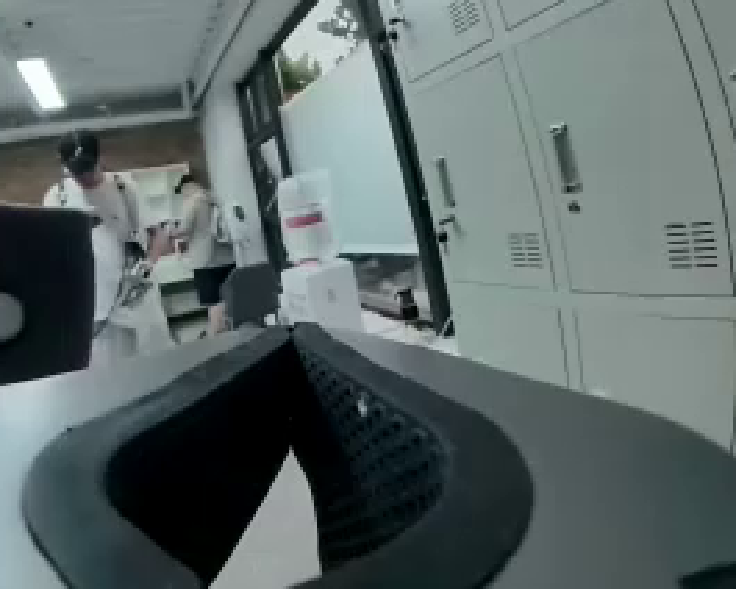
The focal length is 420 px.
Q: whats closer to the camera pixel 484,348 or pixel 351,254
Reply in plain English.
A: Pixel 484,348 is closer.
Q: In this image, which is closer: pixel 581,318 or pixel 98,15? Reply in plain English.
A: The closer one is pixel 581,318.
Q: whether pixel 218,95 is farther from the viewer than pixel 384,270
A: Yes.
